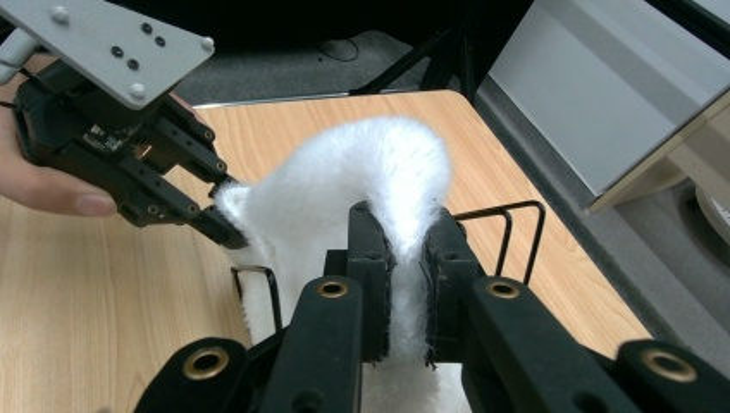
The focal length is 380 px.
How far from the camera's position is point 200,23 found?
1.368 meters

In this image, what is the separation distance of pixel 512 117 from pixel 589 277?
1.318m

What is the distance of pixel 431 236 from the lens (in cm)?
9.0

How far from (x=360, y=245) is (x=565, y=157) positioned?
1.558m

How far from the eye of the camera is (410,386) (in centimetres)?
8.6

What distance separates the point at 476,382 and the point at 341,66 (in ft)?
5.563

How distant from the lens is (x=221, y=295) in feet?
1.037

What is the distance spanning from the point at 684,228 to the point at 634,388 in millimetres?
1867

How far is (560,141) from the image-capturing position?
1.431 meters

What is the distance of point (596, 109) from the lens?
128.2 centimetres

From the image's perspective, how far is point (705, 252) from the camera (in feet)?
4.594

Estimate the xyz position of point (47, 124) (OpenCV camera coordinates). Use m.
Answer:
(-0.145, -0.037, 0.170)

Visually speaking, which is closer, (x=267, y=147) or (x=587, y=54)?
(x=267, y=147)

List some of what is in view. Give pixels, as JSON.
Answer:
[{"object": "cloth", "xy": [362, 188]}]

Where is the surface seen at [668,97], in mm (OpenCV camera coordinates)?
(895, -320, 1091)

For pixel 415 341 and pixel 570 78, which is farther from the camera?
pixel 570 78

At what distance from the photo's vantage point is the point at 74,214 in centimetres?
18.6

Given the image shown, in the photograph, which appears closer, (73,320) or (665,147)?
(73,320)
